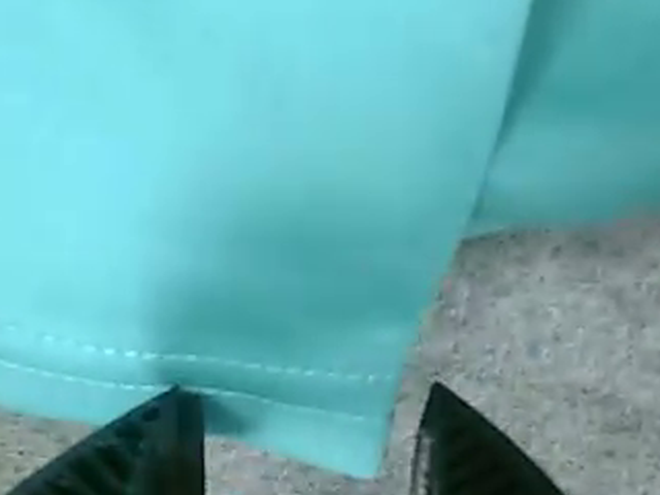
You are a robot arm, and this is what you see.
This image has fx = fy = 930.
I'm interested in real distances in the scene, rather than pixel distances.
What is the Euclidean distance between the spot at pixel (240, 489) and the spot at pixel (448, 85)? approx. 8 centimetres
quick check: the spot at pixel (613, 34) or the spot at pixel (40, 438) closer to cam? the spot at pixel (613, 34)
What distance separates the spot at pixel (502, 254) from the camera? approx. 15 centimetres
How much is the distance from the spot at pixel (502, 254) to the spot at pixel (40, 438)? approx. 9 centimetres
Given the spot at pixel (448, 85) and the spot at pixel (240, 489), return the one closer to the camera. the spot at pixel (448, 85)
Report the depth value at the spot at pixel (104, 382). approx. 16 centimetres
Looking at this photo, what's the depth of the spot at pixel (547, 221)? approx. 14 centimetres
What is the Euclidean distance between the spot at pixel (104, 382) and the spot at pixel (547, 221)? approx. 8 centimetres
